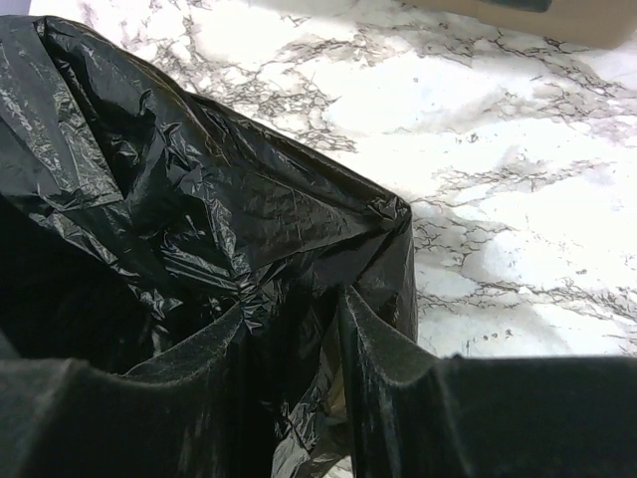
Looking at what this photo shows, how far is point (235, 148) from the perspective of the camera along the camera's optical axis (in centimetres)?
15.0

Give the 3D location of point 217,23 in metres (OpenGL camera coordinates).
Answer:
(-0.116, 0.244, -0.432)

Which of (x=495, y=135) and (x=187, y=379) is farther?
(x=495, y=135)

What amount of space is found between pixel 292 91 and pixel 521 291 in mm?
287

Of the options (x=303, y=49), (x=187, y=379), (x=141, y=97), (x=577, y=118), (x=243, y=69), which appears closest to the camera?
(x=187, y=379)

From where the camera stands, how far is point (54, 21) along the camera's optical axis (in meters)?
0.134

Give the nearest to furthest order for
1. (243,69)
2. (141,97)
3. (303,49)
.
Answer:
(141,97) < (303,49) < (243,69)

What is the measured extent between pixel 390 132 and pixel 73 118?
27.5cm

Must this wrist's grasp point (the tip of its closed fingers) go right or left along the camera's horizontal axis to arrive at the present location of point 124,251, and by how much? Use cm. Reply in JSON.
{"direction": "left", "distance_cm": 7.0}

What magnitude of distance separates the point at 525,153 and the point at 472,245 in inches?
3.38

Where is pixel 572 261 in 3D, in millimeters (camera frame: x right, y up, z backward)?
(199, -16, -306)

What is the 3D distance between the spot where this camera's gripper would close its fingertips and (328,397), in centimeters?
4.2

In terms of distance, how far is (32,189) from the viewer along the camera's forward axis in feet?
0.472

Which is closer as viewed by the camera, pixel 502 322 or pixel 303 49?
pixel 502 322

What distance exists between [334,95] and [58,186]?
0.289m

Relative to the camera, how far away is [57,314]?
0.752 feet

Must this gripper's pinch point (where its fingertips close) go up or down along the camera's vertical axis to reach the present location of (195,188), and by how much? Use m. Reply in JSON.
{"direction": "up", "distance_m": 0.037}

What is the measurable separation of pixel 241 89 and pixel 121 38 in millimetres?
201

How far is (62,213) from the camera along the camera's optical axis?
0.482ft

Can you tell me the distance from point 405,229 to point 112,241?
12.6cm

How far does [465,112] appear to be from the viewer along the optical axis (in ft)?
1.099

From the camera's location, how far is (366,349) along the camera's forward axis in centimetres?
8.5

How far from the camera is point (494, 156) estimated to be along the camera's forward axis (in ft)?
1.073

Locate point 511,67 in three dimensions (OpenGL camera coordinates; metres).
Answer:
(0.157, 0.145, -0.321)

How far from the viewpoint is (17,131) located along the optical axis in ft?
0.472

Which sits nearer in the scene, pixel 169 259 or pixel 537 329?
pixel 169 259

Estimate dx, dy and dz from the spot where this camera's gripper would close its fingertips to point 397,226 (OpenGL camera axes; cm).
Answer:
(4.2, 2.7, -3.6)
